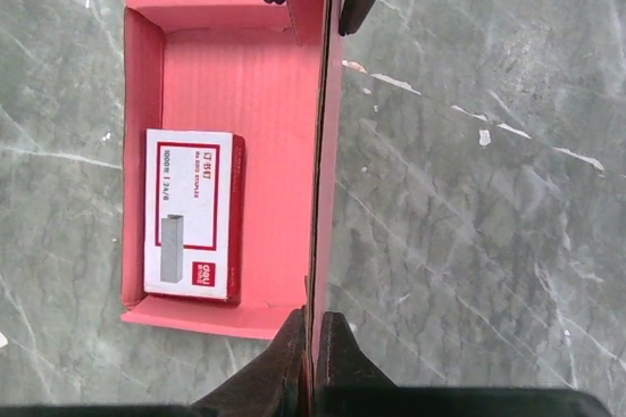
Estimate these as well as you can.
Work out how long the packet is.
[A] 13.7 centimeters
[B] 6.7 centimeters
B
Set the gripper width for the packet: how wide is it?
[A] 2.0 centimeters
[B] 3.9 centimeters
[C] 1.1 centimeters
B
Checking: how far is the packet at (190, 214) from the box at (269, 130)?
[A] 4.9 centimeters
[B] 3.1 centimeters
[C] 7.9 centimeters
A
